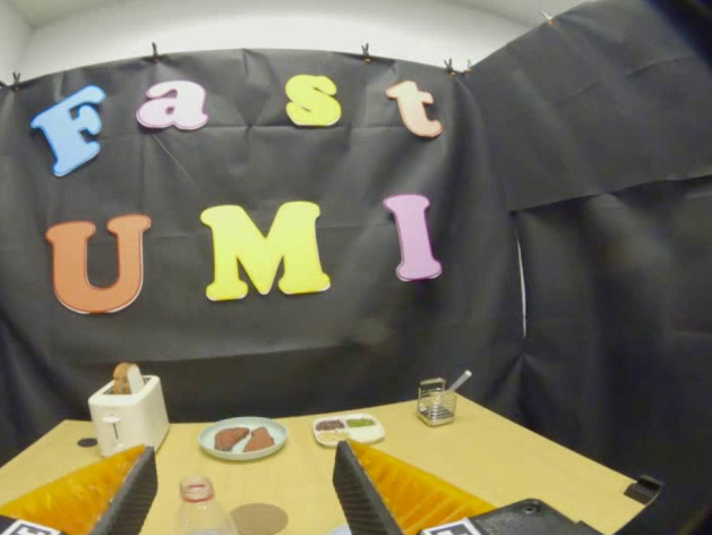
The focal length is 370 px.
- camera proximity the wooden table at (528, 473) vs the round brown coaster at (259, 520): The round brown coaster
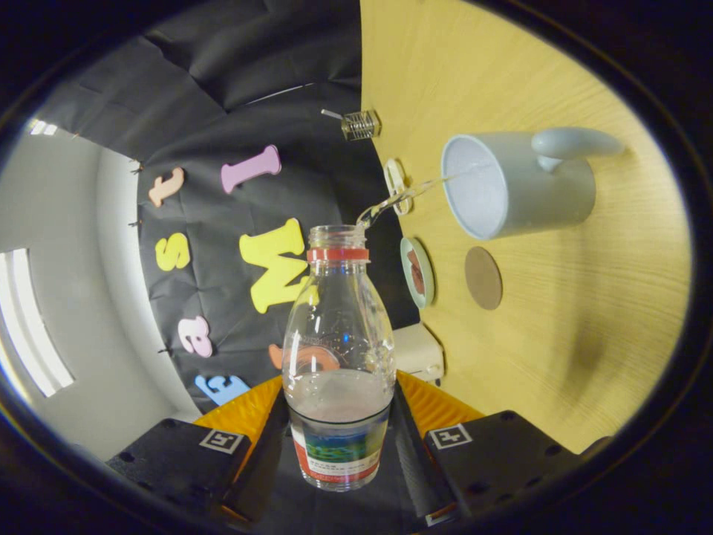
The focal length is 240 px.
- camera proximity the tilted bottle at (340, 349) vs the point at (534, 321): The tilted bottle at (340, 349)
